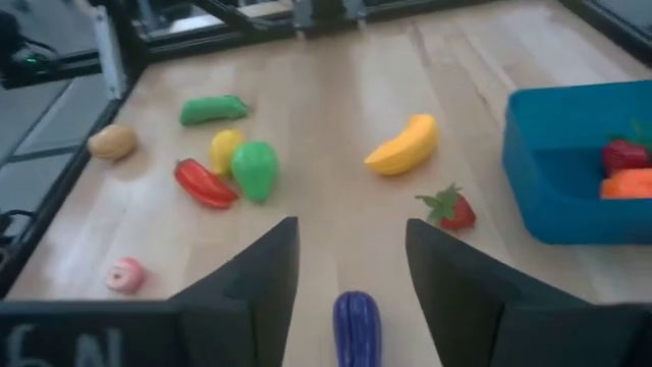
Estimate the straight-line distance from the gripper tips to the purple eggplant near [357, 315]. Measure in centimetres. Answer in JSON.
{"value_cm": 13.8}
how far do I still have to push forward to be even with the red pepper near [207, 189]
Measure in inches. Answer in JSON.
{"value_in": 9.0}
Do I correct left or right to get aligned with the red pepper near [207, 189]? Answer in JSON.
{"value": "left"}
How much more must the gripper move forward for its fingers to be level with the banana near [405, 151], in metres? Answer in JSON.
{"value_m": 0.223}
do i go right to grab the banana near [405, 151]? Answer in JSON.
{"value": true}
